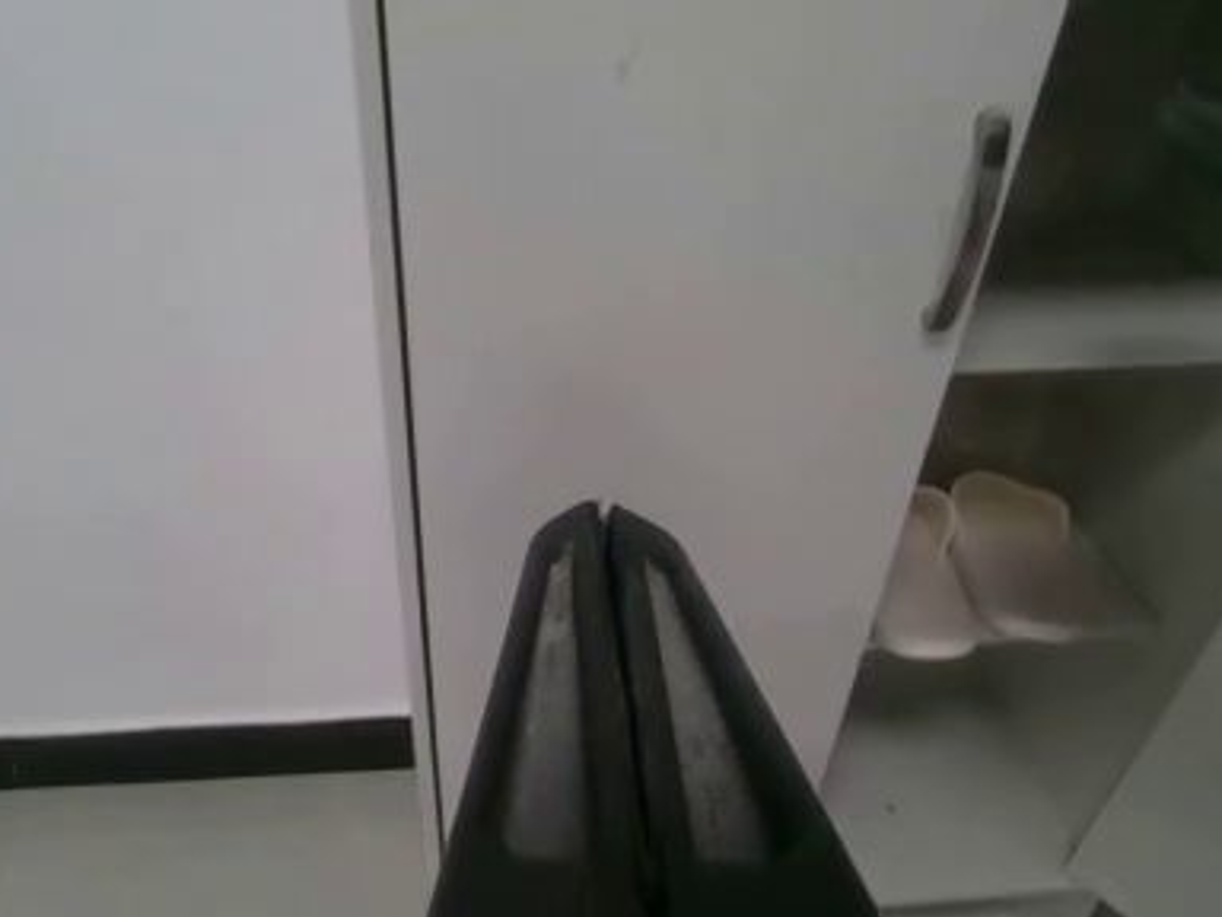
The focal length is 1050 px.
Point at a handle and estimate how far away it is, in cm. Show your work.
Pixel: (991, 122)
Edges: (943, 329), (1001, 110)
Apparent size = √((1001 − 943)² + (329 − 110)²) = 227 px
True size ≈ 9.0 cm
Distance from the camera = focal length × true size / apparent size = 1050 × 9.0 / 227 = 41.6 cm
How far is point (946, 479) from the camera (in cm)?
80.8
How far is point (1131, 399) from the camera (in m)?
0.726
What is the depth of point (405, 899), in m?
0.943
